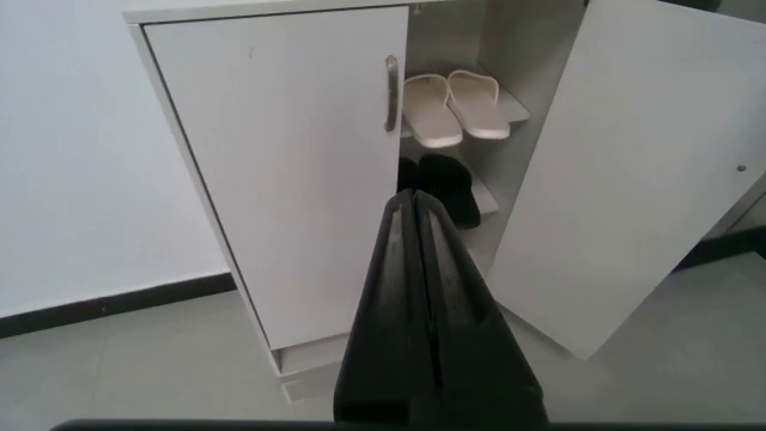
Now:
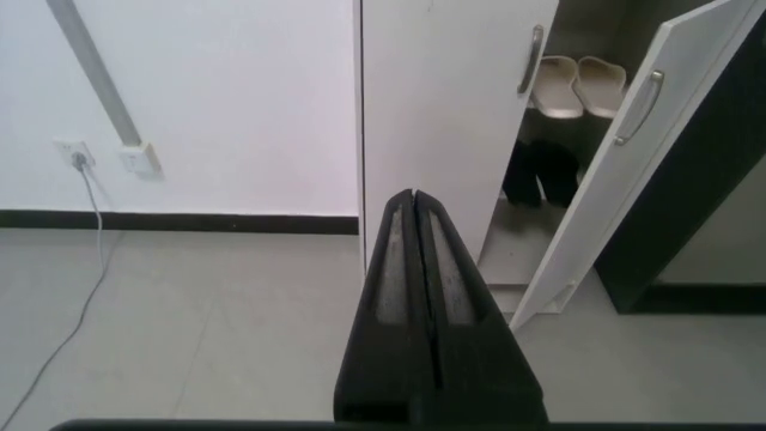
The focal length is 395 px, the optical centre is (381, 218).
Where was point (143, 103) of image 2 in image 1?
out of view
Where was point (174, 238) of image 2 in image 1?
[22, 342]
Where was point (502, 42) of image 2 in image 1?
[348, 79]
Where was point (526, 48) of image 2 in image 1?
[383, 85]
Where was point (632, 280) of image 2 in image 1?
hidden
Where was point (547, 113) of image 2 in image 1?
[425, 143]
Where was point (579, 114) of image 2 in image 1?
[459, 139]
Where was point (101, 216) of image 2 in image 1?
out of view
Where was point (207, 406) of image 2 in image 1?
out of view
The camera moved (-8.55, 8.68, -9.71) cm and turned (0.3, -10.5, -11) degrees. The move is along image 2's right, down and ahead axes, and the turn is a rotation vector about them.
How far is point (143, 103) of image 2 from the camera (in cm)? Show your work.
Same point in image 1: out of view, so can't triangulate
Depth by eye ~ 86.0 cm
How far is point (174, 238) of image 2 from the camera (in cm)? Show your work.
Same point in image 1: (22, 342)
Lens distortion: small
Corrected for the turn = (22, 342) rotated by (-0.3, 10.5, 11) degrees = (122, 272)
Shift in x = 122 - 174 = -52 px
Pixels from centre = 122 - 381 = -259 px
Depth = (focal length * move right - pixels from centre * move ahead) / shift = (395 * (-8.55) - (-259) * (-9.71)) / (-52) = (-3377.25 - 2514.89) / (-52) = -5892.14 / (-52) = 113.3 cm
